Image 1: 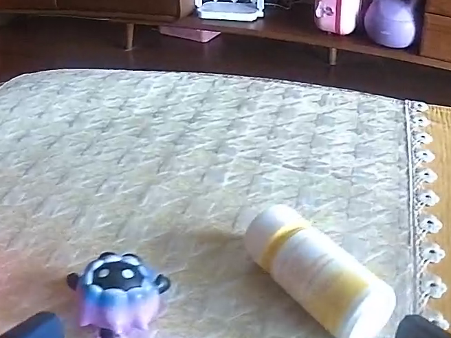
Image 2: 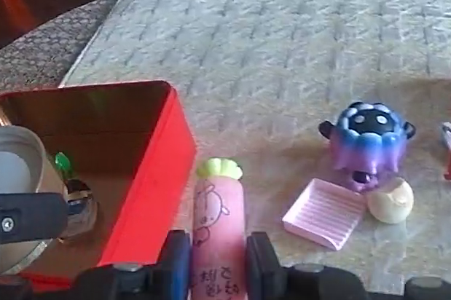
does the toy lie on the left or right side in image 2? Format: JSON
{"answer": "right"}
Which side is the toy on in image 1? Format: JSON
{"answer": "left"}
